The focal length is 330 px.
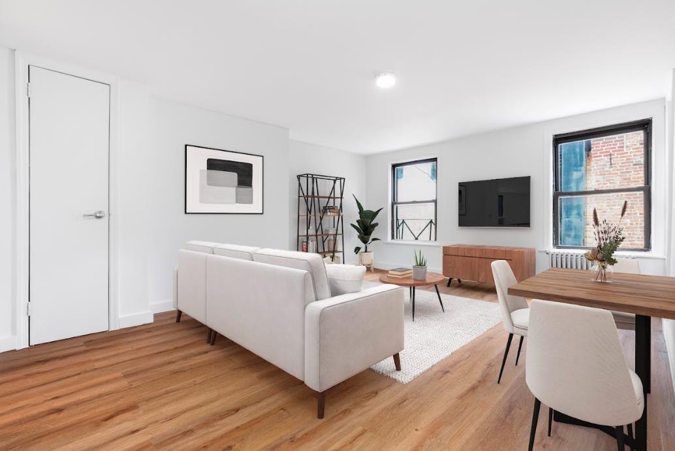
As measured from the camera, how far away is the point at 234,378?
218cm

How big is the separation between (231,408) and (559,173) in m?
4.93

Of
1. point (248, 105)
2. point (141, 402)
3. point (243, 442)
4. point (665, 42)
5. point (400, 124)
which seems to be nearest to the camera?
point (243, 442)

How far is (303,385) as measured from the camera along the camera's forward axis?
209 centimetres

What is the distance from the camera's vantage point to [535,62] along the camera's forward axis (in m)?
2.85

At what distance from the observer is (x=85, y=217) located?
118 inches

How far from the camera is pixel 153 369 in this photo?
231 cm

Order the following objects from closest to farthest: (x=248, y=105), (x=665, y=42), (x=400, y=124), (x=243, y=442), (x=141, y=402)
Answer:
1. (x=243, y=442)
2. (x=141, y=402)
3. (x=665, y=42)
4. (x=248, y=105)
5. (x=400, y=124)

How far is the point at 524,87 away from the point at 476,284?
299 cm

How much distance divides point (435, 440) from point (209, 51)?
313 cm

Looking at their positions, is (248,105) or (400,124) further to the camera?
(400,124)

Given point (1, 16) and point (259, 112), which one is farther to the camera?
point (259, 112)

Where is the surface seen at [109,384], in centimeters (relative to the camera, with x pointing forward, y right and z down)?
(212, -149, 103)

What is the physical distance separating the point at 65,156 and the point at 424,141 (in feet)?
16.2

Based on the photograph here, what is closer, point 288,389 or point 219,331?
point 288,389

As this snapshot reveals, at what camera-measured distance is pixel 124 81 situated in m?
3.19

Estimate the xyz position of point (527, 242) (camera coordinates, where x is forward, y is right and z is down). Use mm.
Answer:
(4746, 2772, 247)

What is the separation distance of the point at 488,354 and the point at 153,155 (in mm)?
3667

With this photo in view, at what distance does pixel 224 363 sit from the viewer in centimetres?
241

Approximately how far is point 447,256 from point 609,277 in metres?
3.07

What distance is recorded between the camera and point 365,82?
3.27 metres

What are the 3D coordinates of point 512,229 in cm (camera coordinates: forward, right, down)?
(492, 264, 6)

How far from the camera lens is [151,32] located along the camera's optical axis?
2.42 meters
